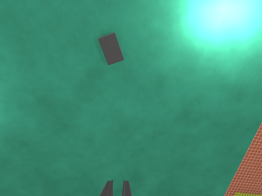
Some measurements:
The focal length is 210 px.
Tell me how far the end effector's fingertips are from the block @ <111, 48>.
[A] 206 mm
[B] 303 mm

A

